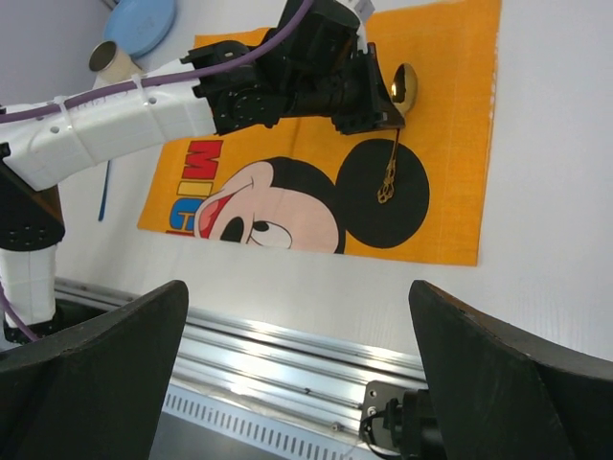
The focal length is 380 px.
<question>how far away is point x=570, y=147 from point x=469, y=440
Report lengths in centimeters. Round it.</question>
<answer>Roughly 48 cm in a straight line.</answer>
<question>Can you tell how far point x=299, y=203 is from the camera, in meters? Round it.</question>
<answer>About 0.57 m from the camera.</answer>
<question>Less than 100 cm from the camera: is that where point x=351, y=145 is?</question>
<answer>yes</answer>
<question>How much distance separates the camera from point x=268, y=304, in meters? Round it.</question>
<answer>Roughly 0.54 m.</answer>
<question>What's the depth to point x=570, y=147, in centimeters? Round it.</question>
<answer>Depth: 45 cm.</answer>
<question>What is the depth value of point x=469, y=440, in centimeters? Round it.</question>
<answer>Approximately 10 cm.</answer>
